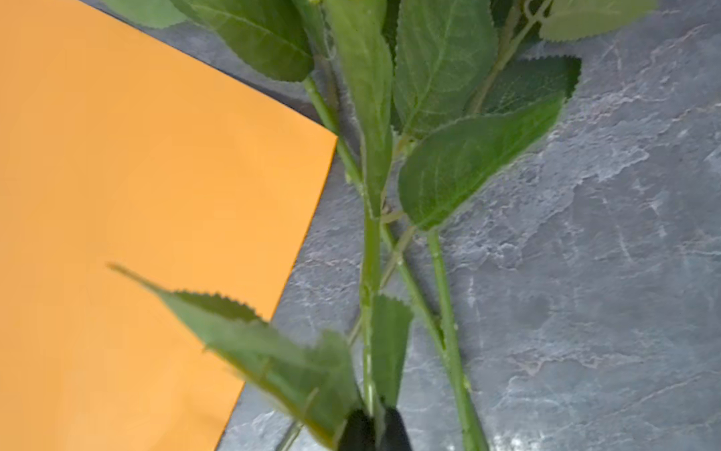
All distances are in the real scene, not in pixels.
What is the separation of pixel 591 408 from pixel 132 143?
0.746ft

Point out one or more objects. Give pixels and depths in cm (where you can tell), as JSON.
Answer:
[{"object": "leaf", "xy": [271, 349]}, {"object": "grey table", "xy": [626, 278], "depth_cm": 18.0}]

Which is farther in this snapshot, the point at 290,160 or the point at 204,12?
the point at 290,160

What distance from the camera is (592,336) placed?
18.6 centimetres

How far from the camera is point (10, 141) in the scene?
0.725ft

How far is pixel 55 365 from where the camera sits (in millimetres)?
236

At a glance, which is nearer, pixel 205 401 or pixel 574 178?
pixel 574 178

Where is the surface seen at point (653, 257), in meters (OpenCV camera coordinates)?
(0.116, 0.011, 0.177)

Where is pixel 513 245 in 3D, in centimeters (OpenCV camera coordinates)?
(6.4, 0.7, 18.6)

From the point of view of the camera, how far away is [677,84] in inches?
6.53

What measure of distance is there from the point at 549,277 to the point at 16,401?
0.878 feet

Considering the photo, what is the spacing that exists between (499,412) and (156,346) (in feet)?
0.52

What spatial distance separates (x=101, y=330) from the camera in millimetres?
227

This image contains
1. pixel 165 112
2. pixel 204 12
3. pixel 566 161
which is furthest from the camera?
pixel 165 112

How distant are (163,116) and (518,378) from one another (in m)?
0.19

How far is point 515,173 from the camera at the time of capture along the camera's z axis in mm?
182

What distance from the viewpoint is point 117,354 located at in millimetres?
228

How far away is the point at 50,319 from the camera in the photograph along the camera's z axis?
0.23 meters
